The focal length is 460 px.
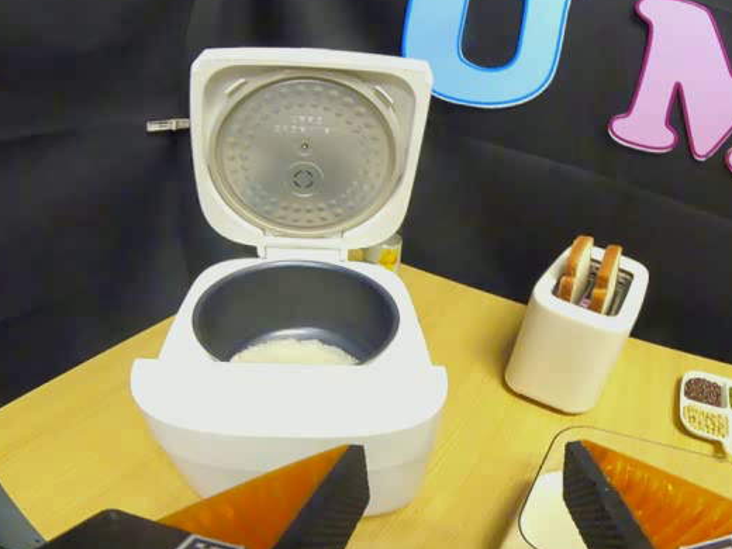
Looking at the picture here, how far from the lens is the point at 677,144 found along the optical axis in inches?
21.27

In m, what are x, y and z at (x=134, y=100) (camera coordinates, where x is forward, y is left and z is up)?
(0.809, 0.518, 0.398)

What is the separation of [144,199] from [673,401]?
1100mm

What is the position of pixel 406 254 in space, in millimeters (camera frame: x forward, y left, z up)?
(859, -76, 44)

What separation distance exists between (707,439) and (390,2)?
3.110 feet

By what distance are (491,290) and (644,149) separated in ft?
1.283

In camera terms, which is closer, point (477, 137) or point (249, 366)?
point (249, 366)

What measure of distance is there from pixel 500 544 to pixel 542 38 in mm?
775

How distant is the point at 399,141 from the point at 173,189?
73.9 centimetres

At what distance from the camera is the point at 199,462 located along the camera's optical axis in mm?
279

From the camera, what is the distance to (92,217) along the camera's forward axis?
0.835 meters

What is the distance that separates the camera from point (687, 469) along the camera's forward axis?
1.297 ft

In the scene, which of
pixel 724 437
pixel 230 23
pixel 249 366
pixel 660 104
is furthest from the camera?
pixel 230 23

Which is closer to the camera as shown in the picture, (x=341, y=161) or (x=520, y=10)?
(x=341, y=161)

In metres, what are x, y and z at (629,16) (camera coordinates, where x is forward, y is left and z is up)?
(0.495, -0.383, 0.455)

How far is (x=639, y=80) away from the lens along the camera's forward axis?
533 mm

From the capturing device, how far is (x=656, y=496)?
89 mm

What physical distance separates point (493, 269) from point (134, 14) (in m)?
0.944

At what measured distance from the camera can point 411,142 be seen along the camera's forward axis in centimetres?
43.6

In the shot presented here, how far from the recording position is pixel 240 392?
28.3cm

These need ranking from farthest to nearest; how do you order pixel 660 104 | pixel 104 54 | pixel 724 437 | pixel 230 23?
pixel 230 23
pixel 104 54
pixel 660 104
pixel 724 437

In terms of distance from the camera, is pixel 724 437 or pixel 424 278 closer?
pixel 724 437

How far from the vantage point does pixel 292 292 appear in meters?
0.518
